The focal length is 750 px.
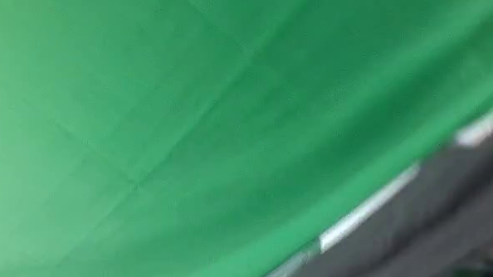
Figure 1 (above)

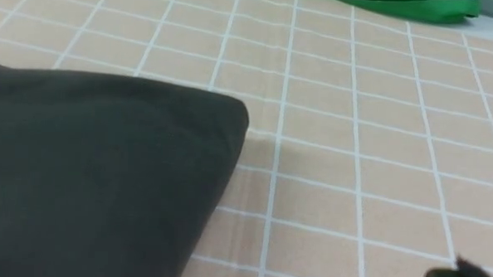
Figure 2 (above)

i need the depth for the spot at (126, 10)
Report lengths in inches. 20.9 inches
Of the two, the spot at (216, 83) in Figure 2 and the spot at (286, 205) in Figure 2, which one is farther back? the spot at (216, 83) in Figure 2
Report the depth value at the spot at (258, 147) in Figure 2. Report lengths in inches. 16.5 inches
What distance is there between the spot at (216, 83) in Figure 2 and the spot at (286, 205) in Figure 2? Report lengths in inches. 4.7 inches
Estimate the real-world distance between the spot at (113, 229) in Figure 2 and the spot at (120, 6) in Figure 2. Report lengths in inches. 10.0 inches
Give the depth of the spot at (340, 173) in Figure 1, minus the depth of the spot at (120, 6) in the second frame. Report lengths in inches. 4.8 inches
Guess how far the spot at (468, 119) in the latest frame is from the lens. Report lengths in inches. 19.4 inches
